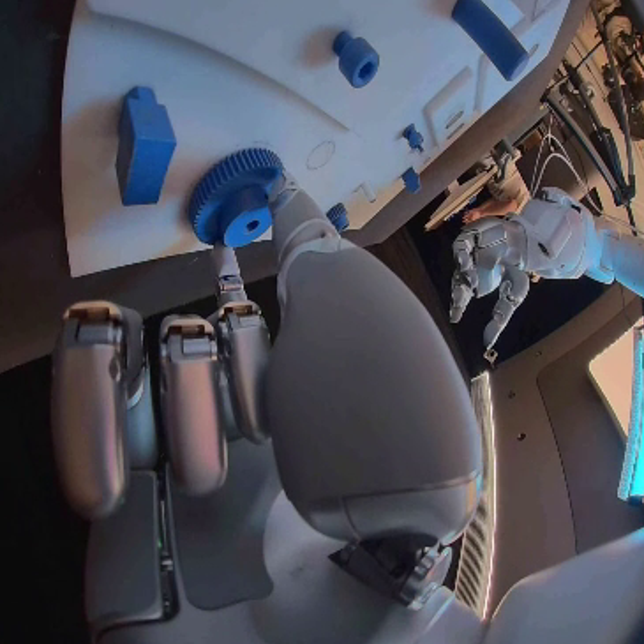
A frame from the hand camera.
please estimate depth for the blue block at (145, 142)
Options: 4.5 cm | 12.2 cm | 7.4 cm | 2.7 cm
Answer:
4.5 cm
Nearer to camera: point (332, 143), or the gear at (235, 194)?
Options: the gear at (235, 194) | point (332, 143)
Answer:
the gear at (235, 194)
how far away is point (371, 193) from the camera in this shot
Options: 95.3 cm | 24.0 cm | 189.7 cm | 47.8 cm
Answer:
24.0 cm
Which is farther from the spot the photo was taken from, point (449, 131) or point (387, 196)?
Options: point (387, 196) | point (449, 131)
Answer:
point (387, 196)
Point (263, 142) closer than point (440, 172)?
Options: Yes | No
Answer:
Yes
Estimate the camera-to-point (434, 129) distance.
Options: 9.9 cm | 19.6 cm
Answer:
19.6 cm
